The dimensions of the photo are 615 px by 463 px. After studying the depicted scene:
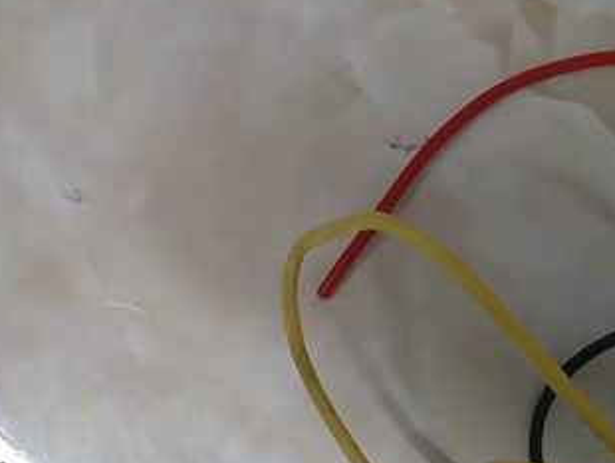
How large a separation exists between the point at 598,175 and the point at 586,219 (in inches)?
0.40

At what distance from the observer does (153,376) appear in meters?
0.185

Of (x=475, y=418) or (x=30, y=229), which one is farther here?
(x=30, y=229)

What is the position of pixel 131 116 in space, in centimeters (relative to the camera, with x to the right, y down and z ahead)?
(-4.5, -2.9, 19.6)

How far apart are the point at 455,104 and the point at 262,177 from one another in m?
0.048

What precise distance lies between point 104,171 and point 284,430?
77 millimetres

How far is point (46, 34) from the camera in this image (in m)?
0.202

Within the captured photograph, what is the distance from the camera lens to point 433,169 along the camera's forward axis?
0.183 m

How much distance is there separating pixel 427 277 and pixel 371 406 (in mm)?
31

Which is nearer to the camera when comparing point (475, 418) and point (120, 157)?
point (475, 418)

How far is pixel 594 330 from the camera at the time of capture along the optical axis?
174 millimetres

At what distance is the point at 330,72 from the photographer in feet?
0.623

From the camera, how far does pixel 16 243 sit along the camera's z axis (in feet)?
0.640

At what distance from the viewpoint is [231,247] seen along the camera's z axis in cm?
18.7

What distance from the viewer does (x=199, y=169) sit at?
0.627 feet

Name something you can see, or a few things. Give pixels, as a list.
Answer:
- red cable (554, 70)
- yellow cable (320, 380)

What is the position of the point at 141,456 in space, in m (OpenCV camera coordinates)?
(-0.039, 0.053, 0.183)
